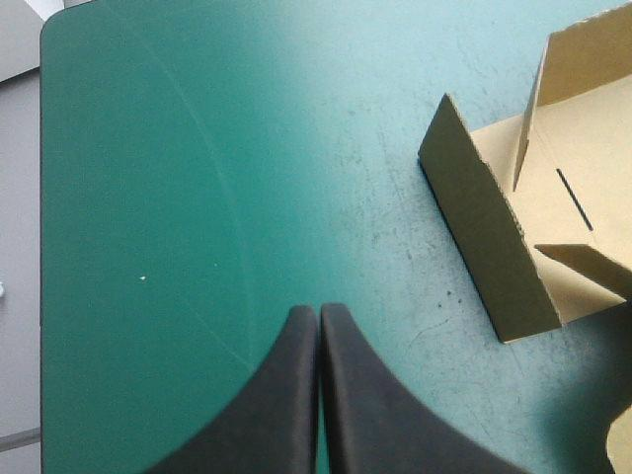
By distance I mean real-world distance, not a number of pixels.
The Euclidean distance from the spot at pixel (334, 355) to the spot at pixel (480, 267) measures 32.5 centimeters.
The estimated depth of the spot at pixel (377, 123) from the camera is 46.6 centimeters.
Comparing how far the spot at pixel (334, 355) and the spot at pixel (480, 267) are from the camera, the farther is the spot at pixel (480, 267).
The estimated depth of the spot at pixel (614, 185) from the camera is 41.4 centimeters.
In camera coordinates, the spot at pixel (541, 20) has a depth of 47.5 centimeters.
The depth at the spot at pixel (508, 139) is 44.1 centimeters.
